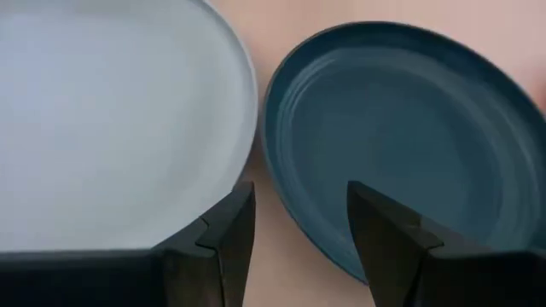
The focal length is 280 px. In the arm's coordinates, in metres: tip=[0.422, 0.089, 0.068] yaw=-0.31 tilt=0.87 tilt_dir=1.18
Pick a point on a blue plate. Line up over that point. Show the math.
Blue plate: at (398, 115)
Spot straight below the gripper: (280, 239)
Error right in the picture: about 0.091 m
Error up in the picture: about 0.091 m
Picture right, in the arm's axes = (cos(yaw), sin(yaw)) = (cos(-0.31), sin(-0.31)) = (0.952, -0.305)
Picture up, in the arm's axes = (-sin(yaw), cos(yaw)) = (0.305, 0.952)
Move = error right * picture right + error up * picture up = 0.091 * (0.952, -0.305) + 0.091 * (0.305, 0.952) = (0.114, 0.059) m
New position = tip + move = (0.422, 0.089) + (0.114, 0.059) = (0.536, 0.148) m
Distance to move = sqrt(0.114^2 + 0.059^2) = 0.128 m
Already lined up (within 0.02 m)? 0.128 >= 0.02, so no
